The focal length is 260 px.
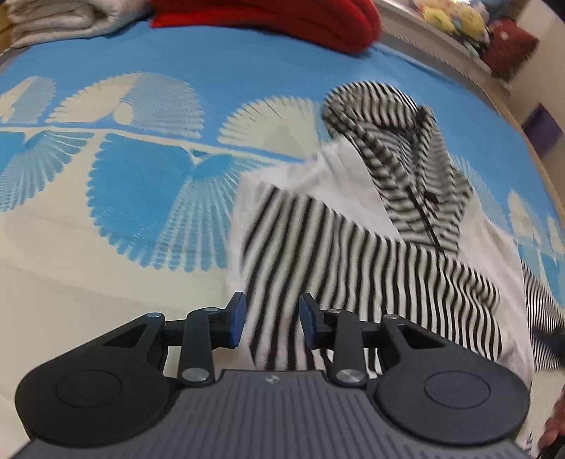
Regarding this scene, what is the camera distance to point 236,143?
0.307 metres

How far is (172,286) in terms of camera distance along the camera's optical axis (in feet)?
0.719

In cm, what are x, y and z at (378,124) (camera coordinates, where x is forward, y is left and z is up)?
(39.2, -17.3, 18.6)

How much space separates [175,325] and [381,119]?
443 millimetres

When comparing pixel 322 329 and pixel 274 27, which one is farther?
pixel 274 27

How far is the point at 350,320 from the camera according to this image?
3.72 inches

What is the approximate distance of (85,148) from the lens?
0.259 metres

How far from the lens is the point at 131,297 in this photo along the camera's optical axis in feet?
0.673

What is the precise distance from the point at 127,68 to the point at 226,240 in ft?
1.273

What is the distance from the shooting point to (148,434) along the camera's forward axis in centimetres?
3.7

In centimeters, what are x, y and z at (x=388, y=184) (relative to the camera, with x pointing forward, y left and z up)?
(30.9, -14.3, 6.5)

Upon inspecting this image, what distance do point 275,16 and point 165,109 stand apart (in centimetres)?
39.9

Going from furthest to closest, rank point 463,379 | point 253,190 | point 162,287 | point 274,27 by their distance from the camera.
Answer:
point 274,27, point 253,190, point 162,287, point 463,379

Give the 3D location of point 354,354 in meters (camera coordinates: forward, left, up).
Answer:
(0.069, -0.023, -0.035)

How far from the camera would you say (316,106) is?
379mm

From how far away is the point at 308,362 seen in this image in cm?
19.7

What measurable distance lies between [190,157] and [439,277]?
0.320 m

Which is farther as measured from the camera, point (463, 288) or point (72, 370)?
point (463, 288)

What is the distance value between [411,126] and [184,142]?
38.7 centimetres

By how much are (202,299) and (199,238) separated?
5.9cm

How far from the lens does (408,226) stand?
28.6 cm

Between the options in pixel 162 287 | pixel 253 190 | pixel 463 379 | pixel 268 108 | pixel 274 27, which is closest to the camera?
pixel 463 379

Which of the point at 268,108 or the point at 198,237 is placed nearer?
the point at 198,237
